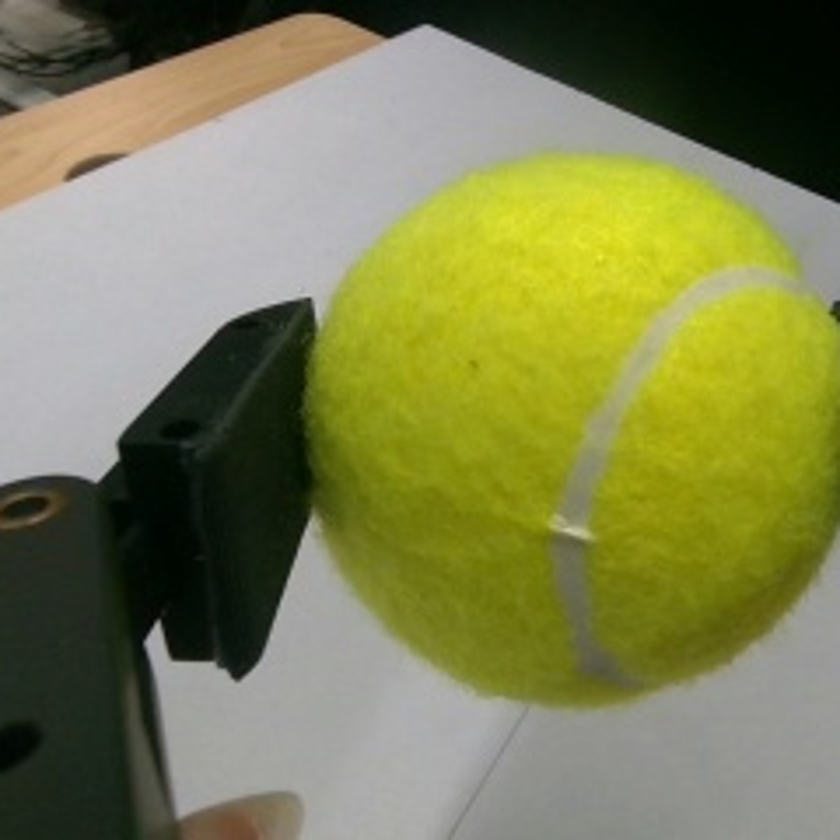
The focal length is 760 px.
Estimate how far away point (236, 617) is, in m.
0.077
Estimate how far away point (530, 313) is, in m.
0.074
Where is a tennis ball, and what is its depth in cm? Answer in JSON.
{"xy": [579, 397], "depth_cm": 7.1}
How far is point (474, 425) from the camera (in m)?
0.073
